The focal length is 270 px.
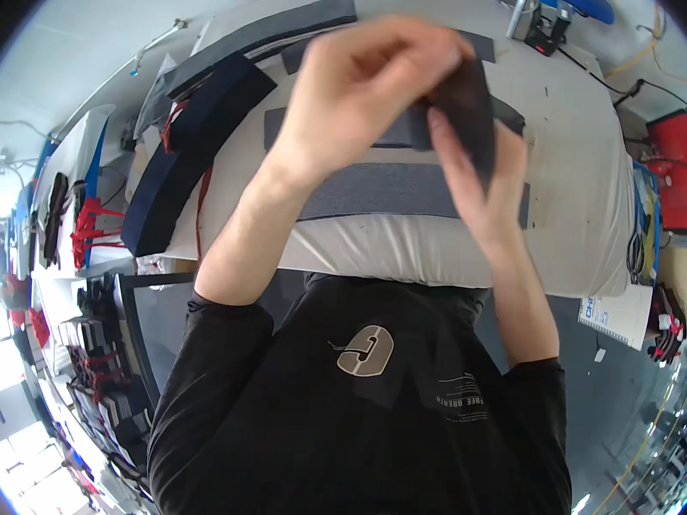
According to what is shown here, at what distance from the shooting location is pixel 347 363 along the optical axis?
26.8 centimetres

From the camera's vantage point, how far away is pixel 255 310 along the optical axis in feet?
0.977

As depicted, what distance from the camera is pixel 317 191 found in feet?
1.527

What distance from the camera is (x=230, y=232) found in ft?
0.674

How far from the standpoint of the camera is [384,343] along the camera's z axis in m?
0.312

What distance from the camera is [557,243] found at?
1.336 feet

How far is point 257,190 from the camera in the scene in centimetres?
16.7

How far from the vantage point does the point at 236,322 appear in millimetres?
260

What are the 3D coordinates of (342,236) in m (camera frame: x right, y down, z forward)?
(-0.002, -0.037, 0.478)

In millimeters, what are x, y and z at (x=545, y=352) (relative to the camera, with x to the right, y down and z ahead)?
(235, 108, 226)

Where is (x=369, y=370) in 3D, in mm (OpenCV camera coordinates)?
(27, 119, 261)

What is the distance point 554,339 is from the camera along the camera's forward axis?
9.04 inches
